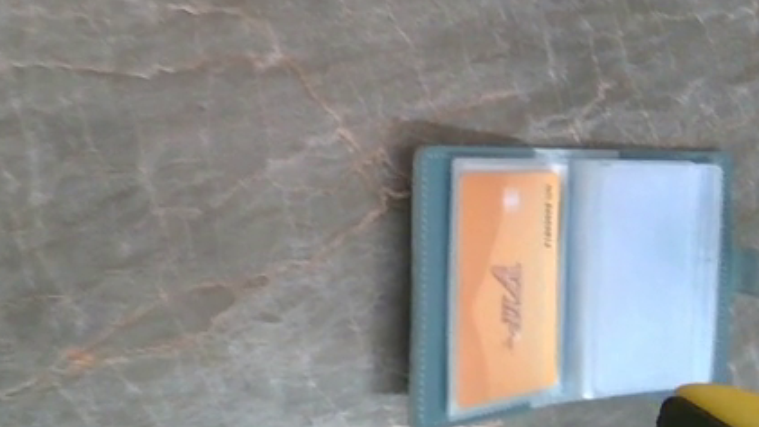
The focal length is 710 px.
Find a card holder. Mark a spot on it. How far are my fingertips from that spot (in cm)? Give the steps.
Where the fingertips would meet: at (308, 415), depth: about 9.4 cm
Card holder: at (574, 267), depth: about 28.2 cm
Forward = object depth - fingertip depth = 28.2 - 9.4 = 18.8 cm
Right of the fingertips: about 10.9 cm
Down from the fingertips: about 1.1 cm
Total distance = sqrt(forward^2 + right^2 + down^2) = sqrt(18.8^2 + 10.9^2 + 1.1^2) = 21.8 cm
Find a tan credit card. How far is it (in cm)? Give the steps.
Pixel: (507, 227)
Opposite edges: (505, 172), (505, 397)
Size in the image = 397 - 172 = 225 px
Actual size: about 8.7 cm
Depth = focal length * actual size / size in the image = 710 * 8.7 / 225 = 27.5 cm
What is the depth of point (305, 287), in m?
0.261
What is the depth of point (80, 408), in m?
0.241
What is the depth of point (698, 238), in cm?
29.7
